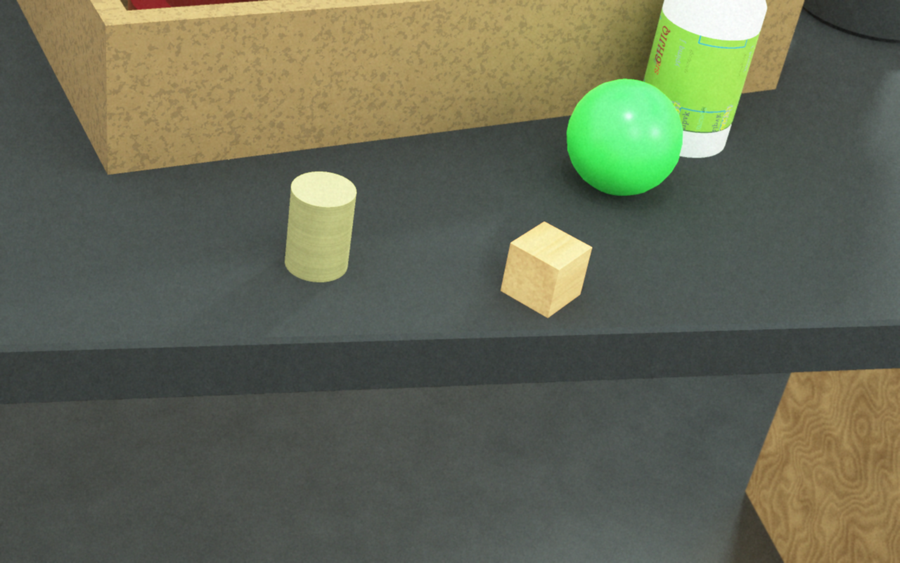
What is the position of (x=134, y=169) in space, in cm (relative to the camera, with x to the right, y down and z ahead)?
(-14.7, -5.2, 60.2)

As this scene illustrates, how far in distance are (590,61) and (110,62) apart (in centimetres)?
25.8

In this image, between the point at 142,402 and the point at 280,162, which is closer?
the point at 280,162

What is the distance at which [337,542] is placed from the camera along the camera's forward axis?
56.74 inches

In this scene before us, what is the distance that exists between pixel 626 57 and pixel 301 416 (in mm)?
979

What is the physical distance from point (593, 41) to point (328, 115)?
0.498 ft

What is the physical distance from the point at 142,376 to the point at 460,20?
243 millimetres

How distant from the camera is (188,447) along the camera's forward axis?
1.53 meters

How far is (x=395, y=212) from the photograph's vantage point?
0.61 meters

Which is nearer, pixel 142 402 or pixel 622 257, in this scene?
pixel 622 257

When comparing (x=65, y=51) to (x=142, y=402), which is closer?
(x=65, y=51)

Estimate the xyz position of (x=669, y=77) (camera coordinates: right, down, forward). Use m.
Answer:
(0.113, -0.106, 0.671)

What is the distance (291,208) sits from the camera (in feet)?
1.78

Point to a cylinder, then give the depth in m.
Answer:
[320, 226], 0.537 m

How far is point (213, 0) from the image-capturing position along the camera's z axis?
2.449 feet

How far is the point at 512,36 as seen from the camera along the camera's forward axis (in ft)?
2.16

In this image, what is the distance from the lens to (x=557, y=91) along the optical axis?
696 millimetres

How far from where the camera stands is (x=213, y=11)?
0.58 meters
